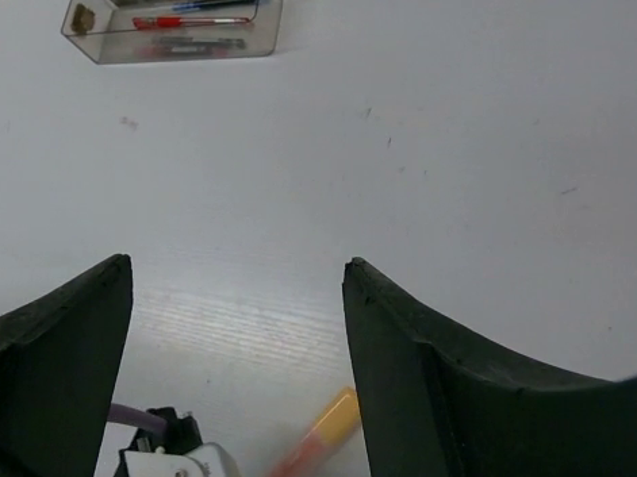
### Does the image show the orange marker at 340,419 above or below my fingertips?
The orange marker at 340,419 appears below the fingertips in the image.

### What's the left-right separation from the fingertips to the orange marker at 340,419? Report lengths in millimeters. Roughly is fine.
69 millimeters right.

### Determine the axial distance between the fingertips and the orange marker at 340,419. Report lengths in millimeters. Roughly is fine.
51 millimeters in the pointing direction.

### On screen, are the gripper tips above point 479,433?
Yes.

